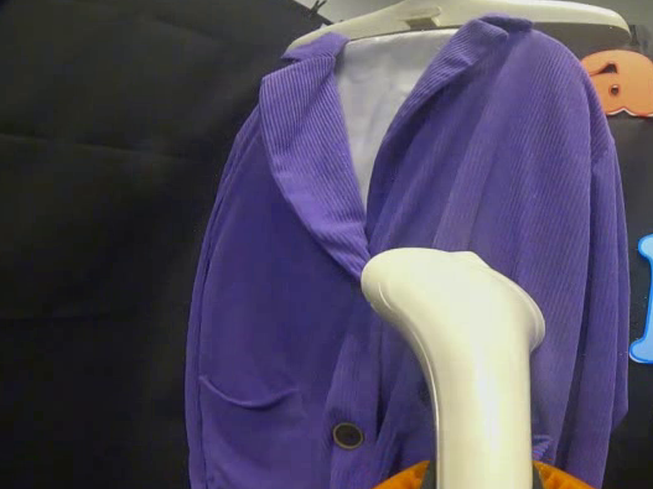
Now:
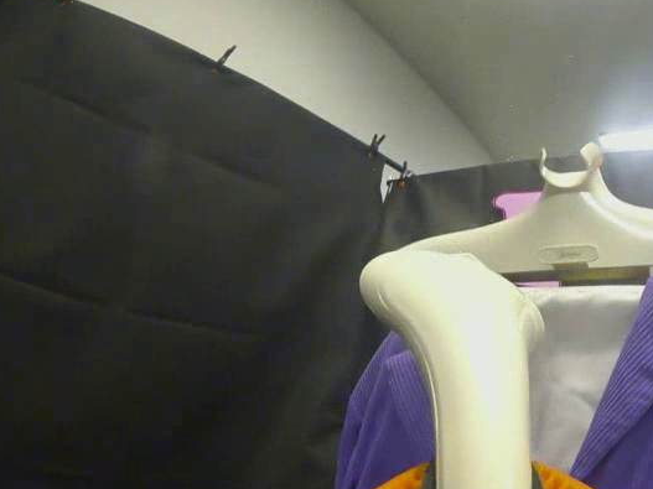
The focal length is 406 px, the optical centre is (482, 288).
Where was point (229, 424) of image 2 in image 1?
[150, 246]
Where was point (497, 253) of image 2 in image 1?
[371, 28]
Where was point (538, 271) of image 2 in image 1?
[397, 35]
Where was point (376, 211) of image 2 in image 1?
hidden
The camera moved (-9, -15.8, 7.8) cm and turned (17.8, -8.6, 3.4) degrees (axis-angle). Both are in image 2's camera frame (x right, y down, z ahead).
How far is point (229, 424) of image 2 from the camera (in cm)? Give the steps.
Same point in image 1: (150, 246)
Lens distortion: too large to triangulate
Estimated depth ~ 65.9 cm
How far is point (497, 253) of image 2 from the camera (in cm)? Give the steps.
Same point in image 1: (371, 28)
Lens distortion: too large to triangulate
Estimated depth ~ 36.0 cm
